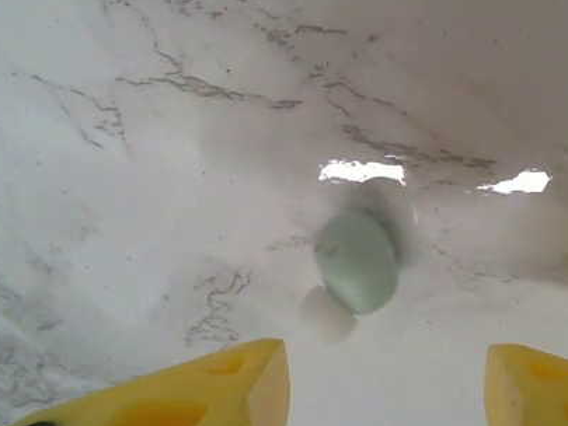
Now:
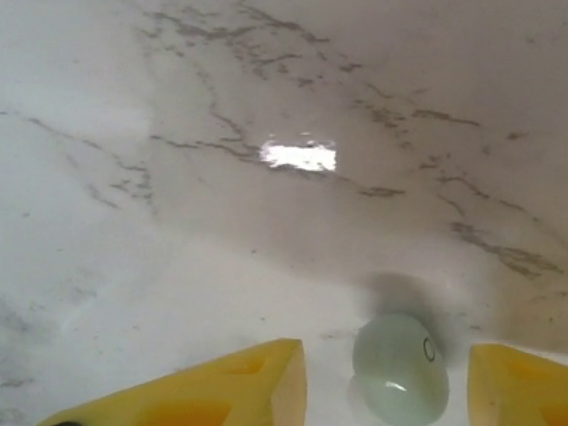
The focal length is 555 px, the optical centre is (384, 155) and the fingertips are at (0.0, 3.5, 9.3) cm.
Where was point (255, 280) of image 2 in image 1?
[209, 200]
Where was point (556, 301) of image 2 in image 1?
[436, 190]
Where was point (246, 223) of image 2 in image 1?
[194, 147]
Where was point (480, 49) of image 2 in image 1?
out of view
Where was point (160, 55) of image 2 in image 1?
[114, 7]
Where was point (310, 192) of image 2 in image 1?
[235, 112]
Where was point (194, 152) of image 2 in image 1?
[148, 87]
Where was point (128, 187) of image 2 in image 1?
[106, 126]
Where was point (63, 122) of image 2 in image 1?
[55, 75]
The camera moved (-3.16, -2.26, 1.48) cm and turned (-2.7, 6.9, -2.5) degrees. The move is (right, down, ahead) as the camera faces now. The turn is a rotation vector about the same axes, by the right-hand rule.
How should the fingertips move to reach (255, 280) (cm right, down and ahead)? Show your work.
Match in image 1: (209, 200)
Lens distortion: small
Without the rotation = (209, 200) rotated by (2.7, -6.9, 2.5) degrees = (131, 166)
Parallax in x = 131 - 255 = -124 px
Pixels from centre = 131 - 384 = -253 px
Depth = (focal length × move right - pixels from centre × move ahead) / parallax = (555 × (-3.16) - (-253) × 1.48) / (-124) = (-1753.8 - (-374.44)) / (-124) = -1379.36 / (-124) = 11.1 cm
Right of the camera = (x - centre x) × depth / focal length = (255 - 384) × 11.1 / 555 = -2.6 cm
Down from the camera = (y - centre y) × depth / focal length = (280 - 155) × 11.1 / 555 = 2.5 cm
Offset = (right, down, depth) - fingertips = (-2.6, 2.5, 11.1) - (0.0, 3.5, 9.3) = (-2.6, -1.0, 1.8) cm
If I closed now, would that point be between the fingertips? no
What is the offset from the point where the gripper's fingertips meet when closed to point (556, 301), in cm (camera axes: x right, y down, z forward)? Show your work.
Match in image 1: (436, 190)
Lens distortion: small
Without the rotation = (436, 190) rotated by (2.7, -6.9, 2.5) degrees = (368, 164)
Parallax in x = 368 - 556 = -188 px
Pixels from centre = 368 - 384 = -16 px
Depth = (focal length × move right - pixels from centre × move ahead) / parallax = (555 × (-3.16) - (-16) × 1.48) / (-188) = (-1753.8 - (-23.68)) / (-188) = -1730.12 / (-188) = 9.2 cm
Right of the camera = (x - centre x) × depth / focal length = (556 - 384) × 9.2 / 555 = 2.9 cm
Down from the camera = (y - centre y) × depth / focal length = (301 - 155) × 9.2 / 555 = 2.4 cm
Offset = (right, down, depth) - fingertips = (2.9, 2.4, 9.2) - (0.0, 3.5, 9.3) = (2.9, -1.1, -0.1) cm
If I closed now, would that point be between the fingertips? maybe
